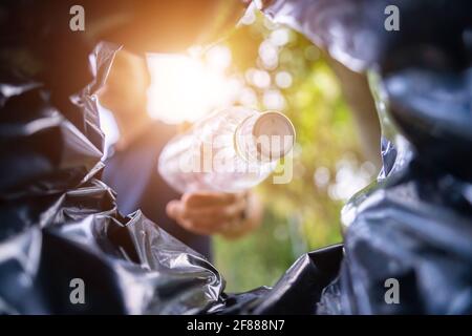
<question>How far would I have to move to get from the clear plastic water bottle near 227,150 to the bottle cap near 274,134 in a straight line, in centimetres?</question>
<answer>9.9 cm</answer>
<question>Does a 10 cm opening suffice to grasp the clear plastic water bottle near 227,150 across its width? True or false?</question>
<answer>true</answer>
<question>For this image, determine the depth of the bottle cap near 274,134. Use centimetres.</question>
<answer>44.9 cm</answer>
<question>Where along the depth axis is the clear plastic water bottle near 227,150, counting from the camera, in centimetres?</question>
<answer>54.2 cm</answer>
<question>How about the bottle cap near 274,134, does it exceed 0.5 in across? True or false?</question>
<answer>true</answer>
